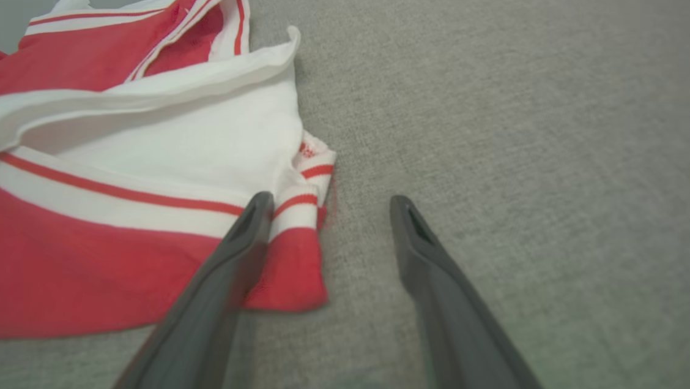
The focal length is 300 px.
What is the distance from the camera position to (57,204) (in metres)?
0.103

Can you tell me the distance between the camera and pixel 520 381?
0.055 meters

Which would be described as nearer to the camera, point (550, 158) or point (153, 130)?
point (550, 158)

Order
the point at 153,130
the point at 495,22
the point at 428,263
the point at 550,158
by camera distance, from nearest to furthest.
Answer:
1. the point at 428,263
2. the point at 550,158
3. the point at 153,130
4. the point at 495,22

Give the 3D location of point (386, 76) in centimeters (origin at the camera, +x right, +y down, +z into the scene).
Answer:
(1.9, -5.2, 13.3)

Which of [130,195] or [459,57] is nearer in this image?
[130,195]

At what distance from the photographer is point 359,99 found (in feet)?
0.416

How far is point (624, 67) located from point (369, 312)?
14.3 cm

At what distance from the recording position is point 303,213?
94 mm

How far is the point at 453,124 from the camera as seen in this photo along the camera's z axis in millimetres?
113

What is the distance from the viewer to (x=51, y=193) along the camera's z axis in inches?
4.10

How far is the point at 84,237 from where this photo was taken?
0.318 ft

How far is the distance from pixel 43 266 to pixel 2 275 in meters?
0.016

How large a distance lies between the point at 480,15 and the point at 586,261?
0.131 metres

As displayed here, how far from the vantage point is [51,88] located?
15.4 centimetres

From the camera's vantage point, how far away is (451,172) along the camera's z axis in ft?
0.335

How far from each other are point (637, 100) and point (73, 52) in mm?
291

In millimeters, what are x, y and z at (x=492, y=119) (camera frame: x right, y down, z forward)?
(55, -28, 112)

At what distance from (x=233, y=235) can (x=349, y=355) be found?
0.145 feet

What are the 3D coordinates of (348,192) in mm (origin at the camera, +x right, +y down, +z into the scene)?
(1, -1, 102)

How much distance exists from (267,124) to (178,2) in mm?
137

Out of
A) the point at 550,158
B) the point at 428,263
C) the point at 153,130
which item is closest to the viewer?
the point at 428,263

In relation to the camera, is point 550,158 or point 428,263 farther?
point 550,158
